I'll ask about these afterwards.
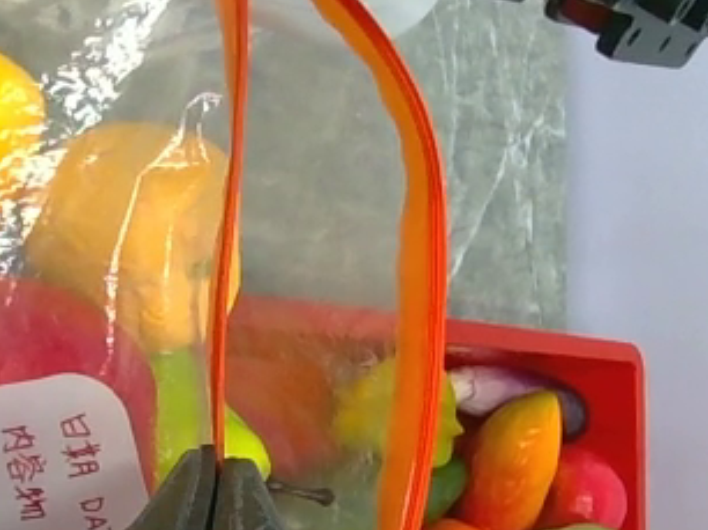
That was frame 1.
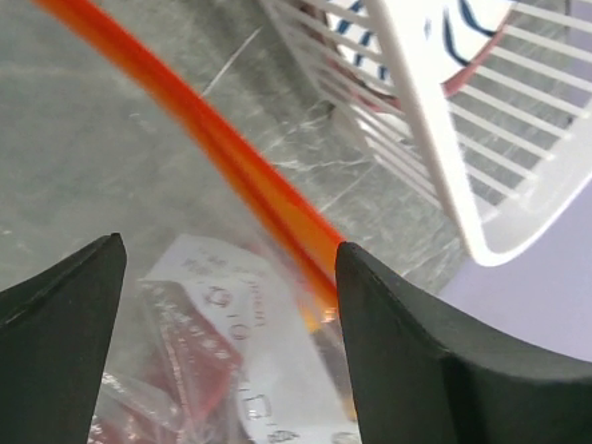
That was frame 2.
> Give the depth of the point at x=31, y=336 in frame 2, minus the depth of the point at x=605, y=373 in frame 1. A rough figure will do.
-551 millimetres
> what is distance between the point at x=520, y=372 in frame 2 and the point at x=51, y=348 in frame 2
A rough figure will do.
Approx. 78 millimetres
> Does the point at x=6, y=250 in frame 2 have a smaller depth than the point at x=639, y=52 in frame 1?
No
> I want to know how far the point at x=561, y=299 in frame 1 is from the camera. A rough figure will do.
Approx. 737 millimetres
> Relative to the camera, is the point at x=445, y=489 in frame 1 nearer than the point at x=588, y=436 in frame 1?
Yes
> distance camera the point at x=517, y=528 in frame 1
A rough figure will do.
Approx. 556 millimetres
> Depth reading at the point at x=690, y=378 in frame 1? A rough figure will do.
Approx. 718 millimetres
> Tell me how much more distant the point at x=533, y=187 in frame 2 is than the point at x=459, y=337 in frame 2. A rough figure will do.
Approx. 324 millimetres
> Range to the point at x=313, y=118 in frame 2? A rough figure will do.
Approx. 416 millimetres
